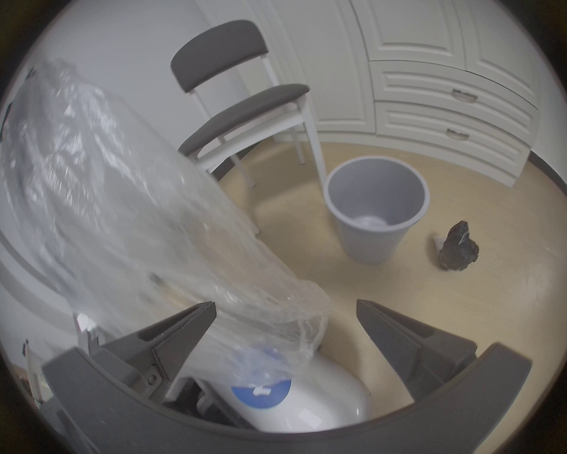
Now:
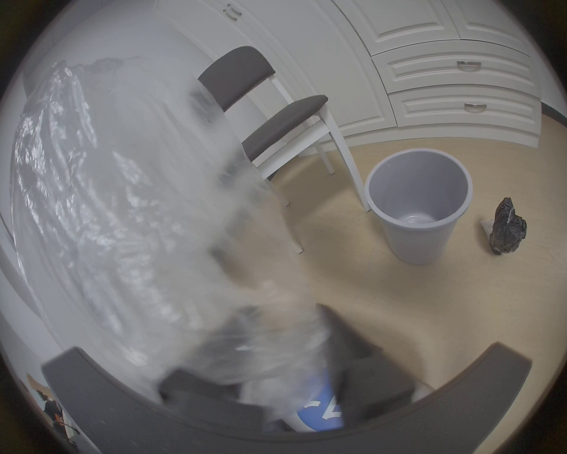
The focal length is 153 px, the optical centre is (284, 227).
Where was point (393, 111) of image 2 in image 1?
[375, 118]
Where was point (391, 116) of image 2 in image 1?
[372, 122]
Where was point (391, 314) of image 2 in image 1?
[333, 305]
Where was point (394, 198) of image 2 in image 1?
[353, 198]
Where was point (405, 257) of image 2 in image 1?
[353, 254]
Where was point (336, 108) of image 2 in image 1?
[320, 101]
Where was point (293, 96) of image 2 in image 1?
[280, 79]
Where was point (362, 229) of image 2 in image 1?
[319, 222]
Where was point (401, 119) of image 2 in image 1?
[381, 128]
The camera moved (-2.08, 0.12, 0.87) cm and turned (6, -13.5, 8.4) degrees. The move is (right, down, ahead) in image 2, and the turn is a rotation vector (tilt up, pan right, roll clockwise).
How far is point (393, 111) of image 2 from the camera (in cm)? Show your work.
In image 1: (375, 118)
Lens distortion: too large to triangulate
Estimated depth ≈ 51.9 cm
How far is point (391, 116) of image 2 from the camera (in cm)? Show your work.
In image 1: (372, 122)
Lens distortion: too large to triangulate
Estimated depth ≈ 54.8 cm
